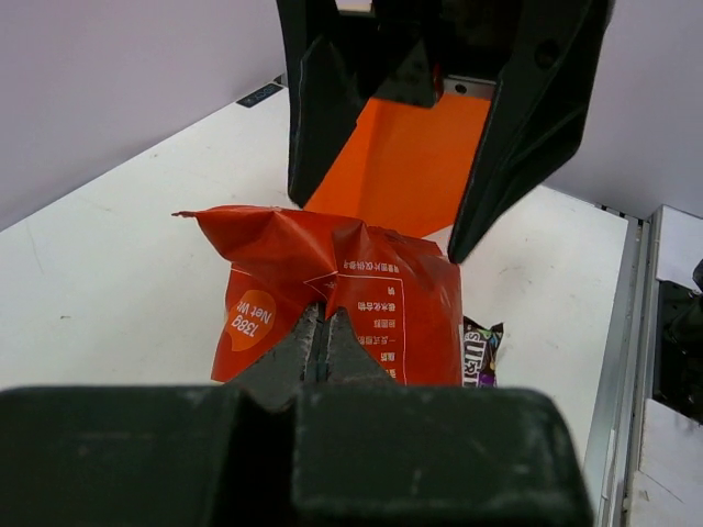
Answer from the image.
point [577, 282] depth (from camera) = 57.4 centimeters.
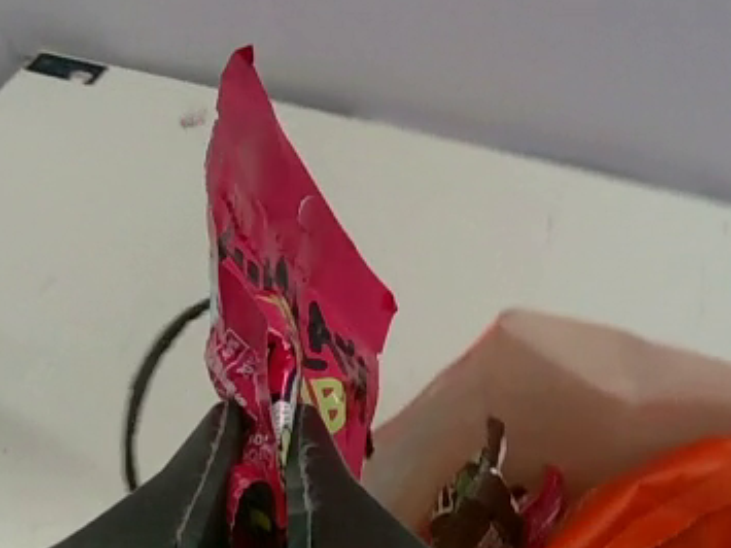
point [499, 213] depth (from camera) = 70.0 centimeters.
